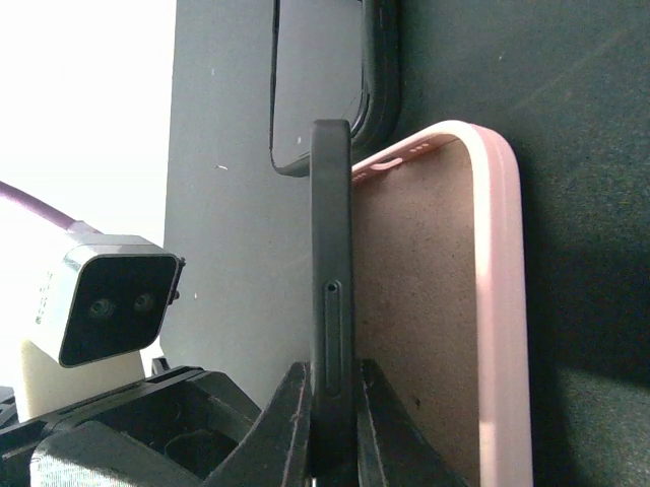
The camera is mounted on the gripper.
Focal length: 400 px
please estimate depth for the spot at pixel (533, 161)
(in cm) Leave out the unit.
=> 8.1
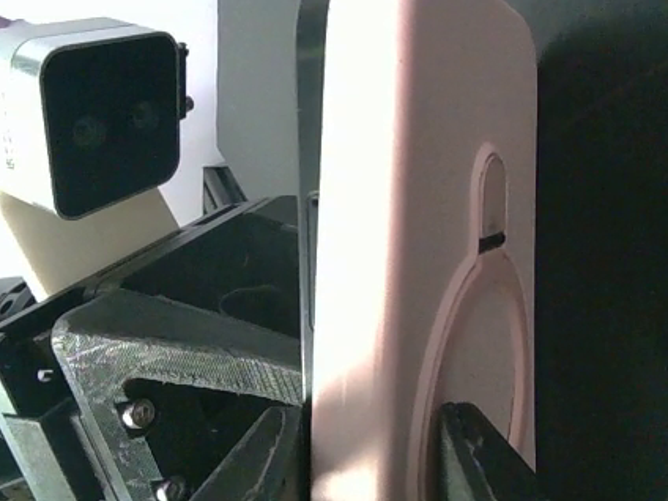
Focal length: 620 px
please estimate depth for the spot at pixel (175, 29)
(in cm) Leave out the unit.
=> 56.3
